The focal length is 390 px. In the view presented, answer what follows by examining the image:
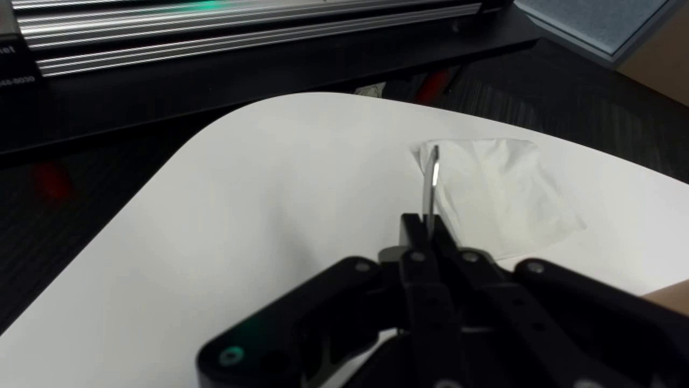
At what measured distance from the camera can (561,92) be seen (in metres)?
1.68

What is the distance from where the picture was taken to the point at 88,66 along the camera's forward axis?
27.4cm

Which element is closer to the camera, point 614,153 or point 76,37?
point 76,37

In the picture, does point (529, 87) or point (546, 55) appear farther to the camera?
point (546, 55)

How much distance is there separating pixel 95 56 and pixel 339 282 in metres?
0.26

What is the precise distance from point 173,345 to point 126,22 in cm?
21.1

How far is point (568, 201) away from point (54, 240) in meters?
1.06

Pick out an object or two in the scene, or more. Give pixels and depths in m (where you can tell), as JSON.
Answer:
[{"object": "white napkin", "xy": [500, 199], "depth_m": 0.312}, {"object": "silver cake spatula", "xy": [431, 180]}]

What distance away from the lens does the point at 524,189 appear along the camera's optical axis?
31.8 cm

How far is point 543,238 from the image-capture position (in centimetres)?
30.0

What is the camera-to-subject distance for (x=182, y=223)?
242 mm

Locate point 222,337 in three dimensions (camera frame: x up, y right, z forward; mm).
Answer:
(-33, -29, 91)

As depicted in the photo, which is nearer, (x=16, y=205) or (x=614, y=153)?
(x=16, y=205)

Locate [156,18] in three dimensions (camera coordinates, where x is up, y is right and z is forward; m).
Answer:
(0.123, -0.133, 0.275)

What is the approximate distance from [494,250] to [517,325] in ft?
0.68

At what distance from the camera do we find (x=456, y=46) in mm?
417

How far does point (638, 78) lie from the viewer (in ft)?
6.27

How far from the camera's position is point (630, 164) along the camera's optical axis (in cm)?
39.3
